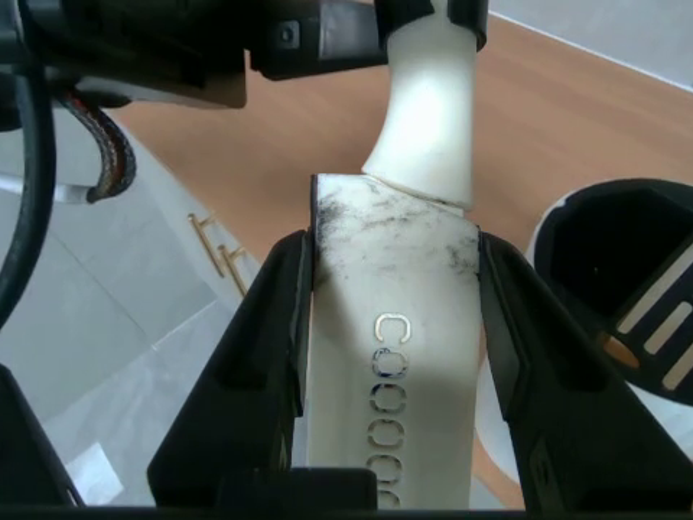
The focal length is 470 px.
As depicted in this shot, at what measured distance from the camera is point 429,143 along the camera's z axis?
0.464 feet

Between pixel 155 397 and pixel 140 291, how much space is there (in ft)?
1.132

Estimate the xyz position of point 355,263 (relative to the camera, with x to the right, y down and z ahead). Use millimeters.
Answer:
(3, 1, 135)

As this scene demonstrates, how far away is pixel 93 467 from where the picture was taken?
1.255 metres

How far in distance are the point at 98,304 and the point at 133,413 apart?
0.377 meters

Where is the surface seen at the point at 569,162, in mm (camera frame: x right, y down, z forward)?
(283, -124, 585)

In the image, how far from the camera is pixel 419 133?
0.465 ft

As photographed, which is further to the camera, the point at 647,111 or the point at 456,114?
the point at 647,111

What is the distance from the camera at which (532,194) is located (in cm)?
55.5

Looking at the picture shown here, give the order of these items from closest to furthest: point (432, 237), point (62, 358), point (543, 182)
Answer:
point (432, 237) < point (543, 182) < point (62, 358)

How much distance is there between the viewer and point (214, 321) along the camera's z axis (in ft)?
4.530

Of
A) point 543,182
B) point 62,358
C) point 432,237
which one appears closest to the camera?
point 432,237

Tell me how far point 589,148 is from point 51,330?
113.0 cm

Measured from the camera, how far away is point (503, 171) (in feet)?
1.920

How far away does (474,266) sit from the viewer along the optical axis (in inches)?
5.39

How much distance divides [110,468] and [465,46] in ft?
4.663

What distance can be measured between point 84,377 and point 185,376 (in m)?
0.248

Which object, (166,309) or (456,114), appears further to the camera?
(166,309)

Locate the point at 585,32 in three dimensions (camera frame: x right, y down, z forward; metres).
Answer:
(0.360, -0.342, 0.689)

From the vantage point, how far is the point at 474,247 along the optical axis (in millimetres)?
138

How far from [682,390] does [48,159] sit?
0.259m

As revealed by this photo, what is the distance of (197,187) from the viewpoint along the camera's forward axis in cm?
63.3

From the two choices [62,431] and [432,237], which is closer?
[432,237]
